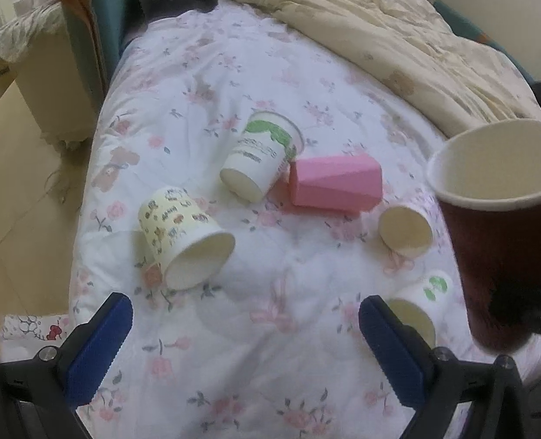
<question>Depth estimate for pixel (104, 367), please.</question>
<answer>7.1 centimetres</answer>
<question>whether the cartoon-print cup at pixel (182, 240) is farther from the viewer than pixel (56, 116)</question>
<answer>No</answer>
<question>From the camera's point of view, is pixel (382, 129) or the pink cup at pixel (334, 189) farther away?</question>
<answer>Pixel (382, 129)</answer>
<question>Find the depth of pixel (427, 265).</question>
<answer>30.6 centimetres</answer>
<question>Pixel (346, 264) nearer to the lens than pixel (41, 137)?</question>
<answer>Yes</answer>
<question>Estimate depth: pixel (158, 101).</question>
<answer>32.6 centimetres</answer>
